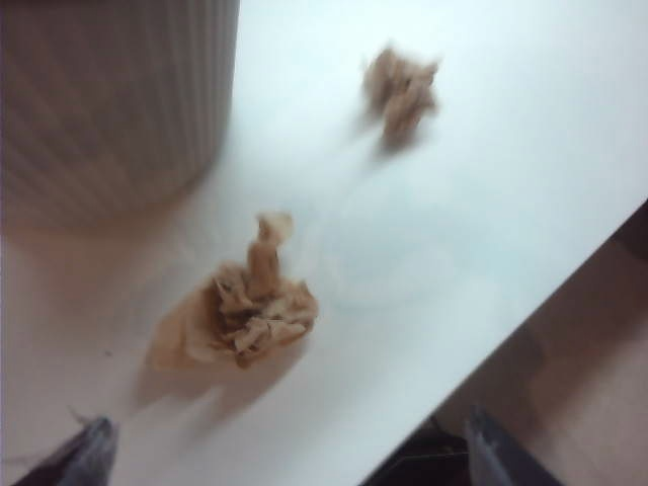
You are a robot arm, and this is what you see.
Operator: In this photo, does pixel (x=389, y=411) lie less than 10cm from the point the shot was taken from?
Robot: No
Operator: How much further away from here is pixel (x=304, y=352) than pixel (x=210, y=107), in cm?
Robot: 5.0cm
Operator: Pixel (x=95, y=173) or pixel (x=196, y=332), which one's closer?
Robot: Pixel (x=95, y=173)
